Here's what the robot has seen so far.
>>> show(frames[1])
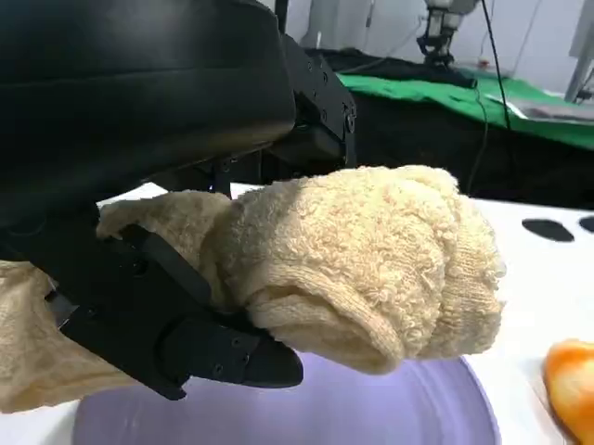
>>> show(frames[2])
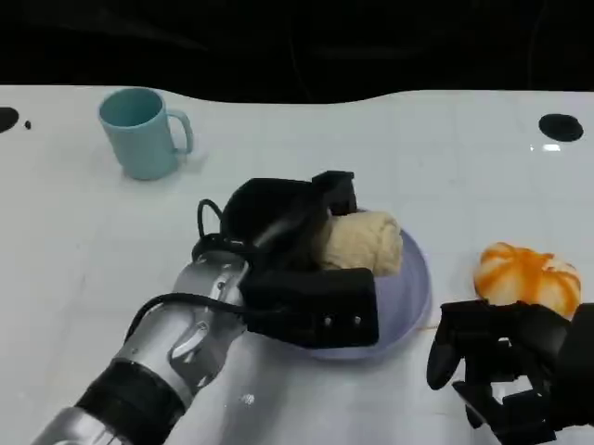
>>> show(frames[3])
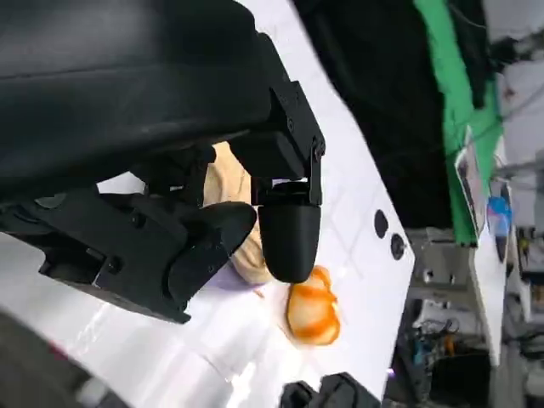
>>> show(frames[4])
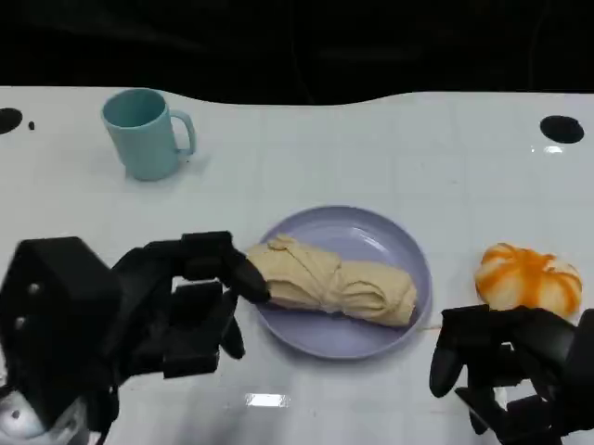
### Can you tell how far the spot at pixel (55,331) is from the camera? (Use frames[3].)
23.7 centimeters.

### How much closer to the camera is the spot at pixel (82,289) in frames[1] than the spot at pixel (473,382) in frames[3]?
173.5 centimeters.

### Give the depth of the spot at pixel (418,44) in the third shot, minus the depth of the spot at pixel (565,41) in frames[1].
-69.6 centimeters.

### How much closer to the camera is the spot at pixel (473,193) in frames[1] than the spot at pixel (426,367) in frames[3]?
49.6 centimeters.

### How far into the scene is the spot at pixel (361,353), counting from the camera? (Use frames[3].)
55.2 centimeters.

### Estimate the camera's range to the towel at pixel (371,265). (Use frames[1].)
8.9 centimeters.

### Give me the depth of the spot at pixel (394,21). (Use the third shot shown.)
73.7 centimeters.

